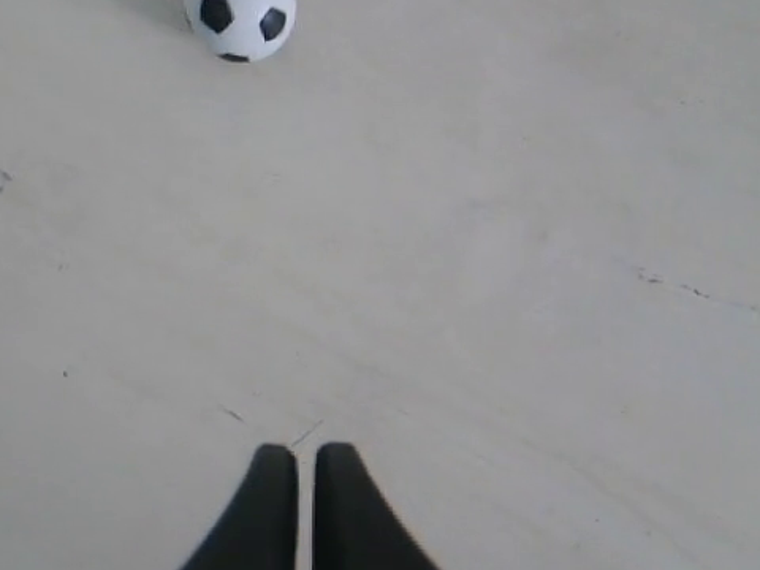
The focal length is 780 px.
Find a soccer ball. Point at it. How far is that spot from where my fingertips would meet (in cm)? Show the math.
Where the fingertips would meet: pixel (311, 498), depth ≈ 12.0 cm
Soccer ball: pixel (241, 3), depth ≈ 23.5 cm
Ahead = object depth − fingertip depth = 23.5 − 12.0 = 11.5 cm
Right of the fingertips ≈ -2.1 cm
Down from the fingertips ≈ -11.8 cm
Straight-line distance = √(ahead² + right² + down²) = √(11.5² + (-2.1)² + (-11.8)²) = 16.6 cm
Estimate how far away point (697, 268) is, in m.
0.266
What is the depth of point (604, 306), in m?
0.267
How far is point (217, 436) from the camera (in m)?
0.268
